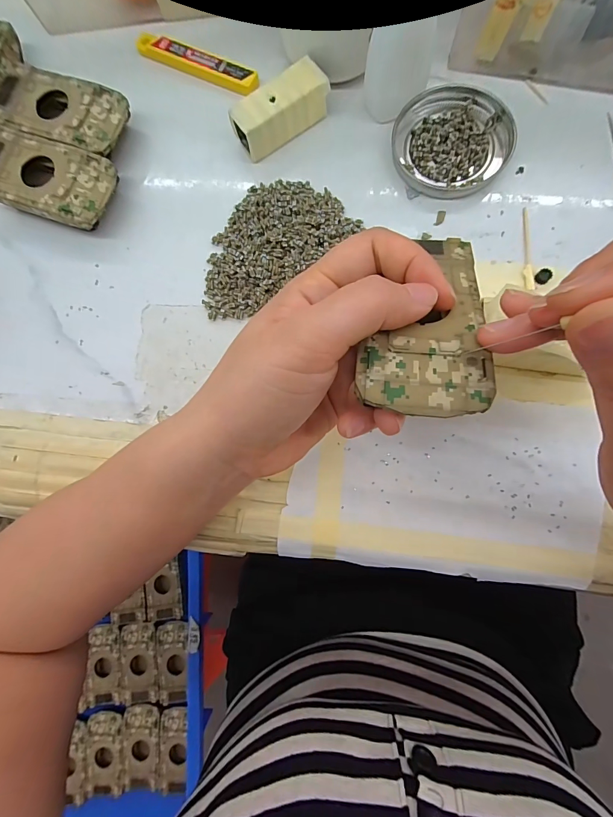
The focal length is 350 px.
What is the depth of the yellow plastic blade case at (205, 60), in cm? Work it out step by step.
Edge pixels: (137, 39), (257, 87)
True size: about 9.7 cm
Apparent size = sqrt((257 - 137)^2 + (87 - 39)^2) = 129 px
Depth = focal length * true size / apparent size = 350 * 9.7 / 129 = 26.3 cm
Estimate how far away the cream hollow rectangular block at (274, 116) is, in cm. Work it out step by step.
Edge pixels: (238, 138), (328, 78)
True size: about 7.5 cm
Apparent size = sqrt((328 - 238)^2 + (138 - 78)^2) = 108 px
Depth = focal length * true size / apparent size = 350 * 7.5 / 108 = 24.3 cm
